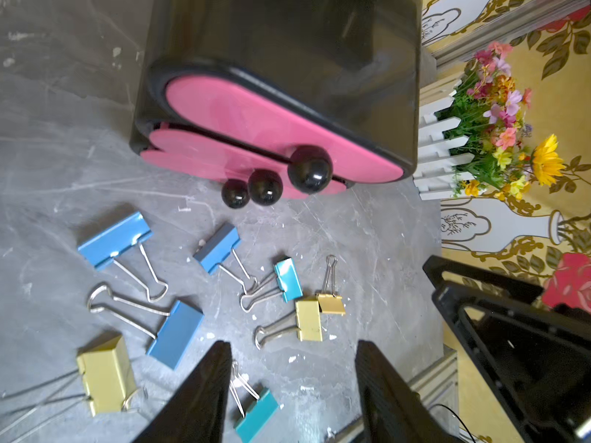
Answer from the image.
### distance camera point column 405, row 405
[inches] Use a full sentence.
From the viewpoint of this photo, point column 405, row 405 is 2.6in away.

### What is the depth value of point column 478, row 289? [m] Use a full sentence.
Relative to the camera, point column 478, row 289 sits at a depth of 0.145m.

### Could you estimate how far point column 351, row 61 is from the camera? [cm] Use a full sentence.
From where the picture was taken, point column 351, row 61 is about 14.6cm away.

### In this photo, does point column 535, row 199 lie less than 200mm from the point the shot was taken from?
No

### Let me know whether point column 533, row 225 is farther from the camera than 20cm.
Yes

